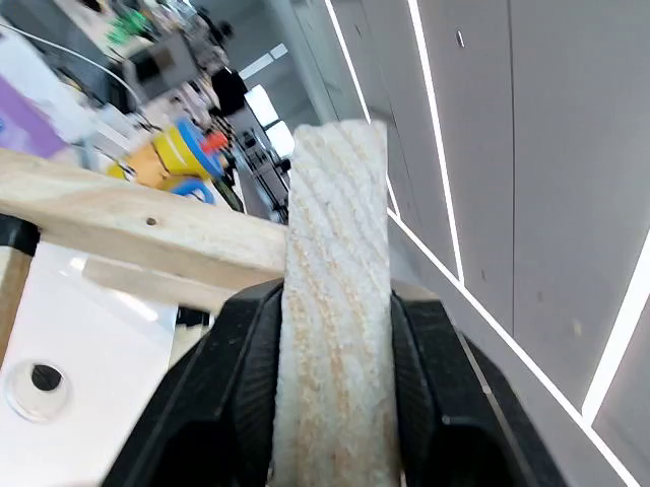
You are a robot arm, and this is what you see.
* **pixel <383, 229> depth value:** 8 cm
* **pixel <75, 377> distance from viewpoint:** 31 cm
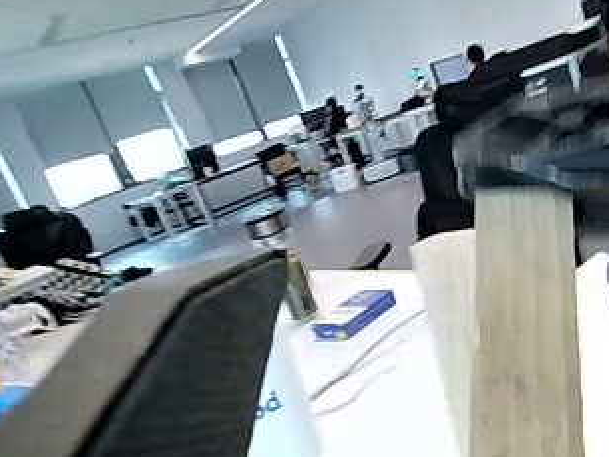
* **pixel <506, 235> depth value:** 13 cm
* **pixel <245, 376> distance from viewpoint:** 9 cm
